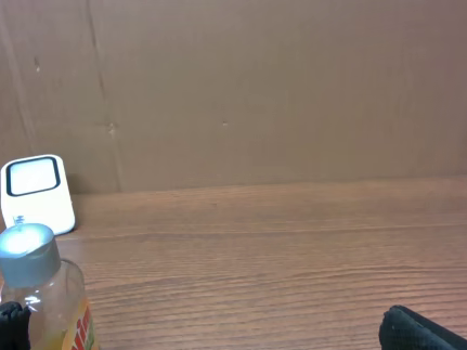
Query: Robot self-check: advance 200 millimeters in gripper direction; still short of the bottle @ [44, 280]? Format: JSON
Result: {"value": false}
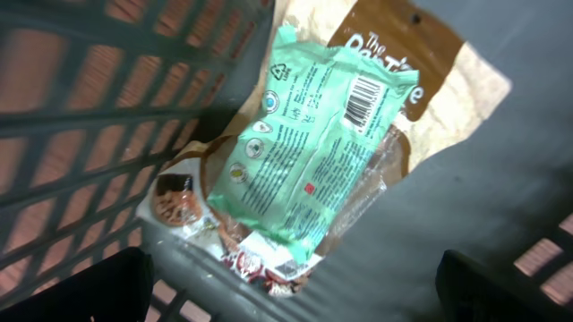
Query: Robot self-check: advance 56 millimeters in gripper direction; still short of the printed barcode @ [364, 88]? Format: JSON
Result: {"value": true}
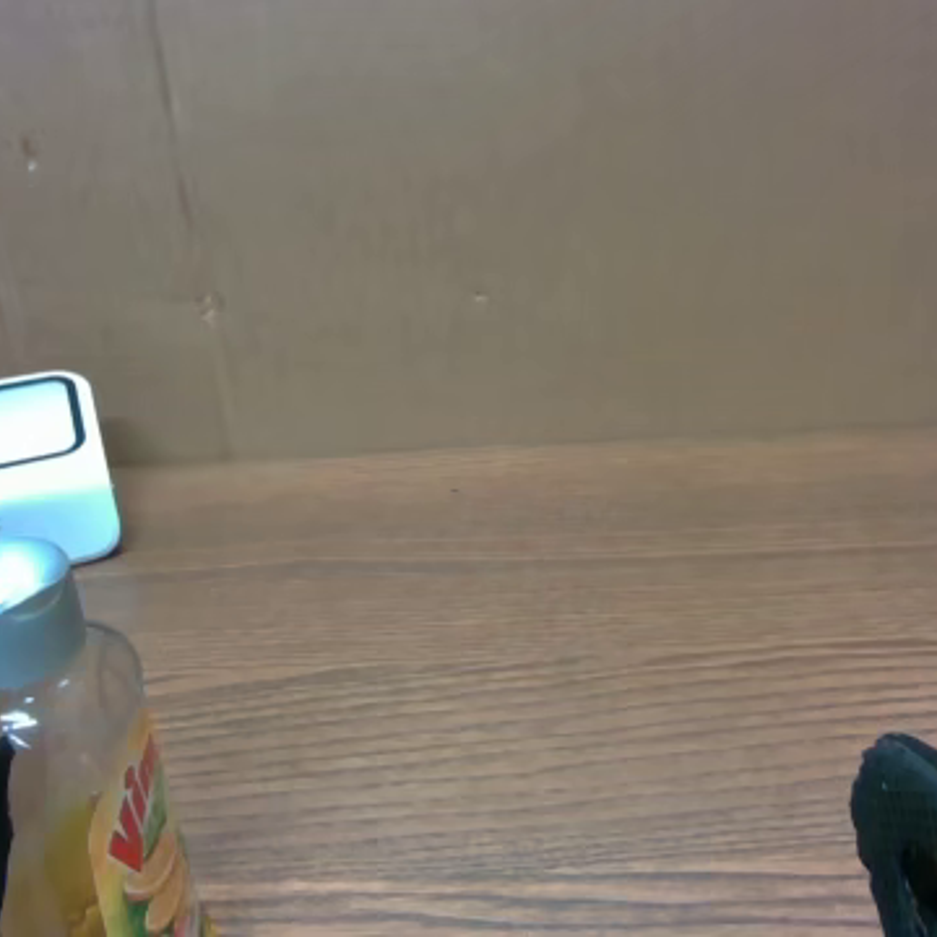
Query: Robot self-check: advance 42 millimeters in gripper direction; still short of the bottle @ [48, 672]? Format: JSON
Result: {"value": true}
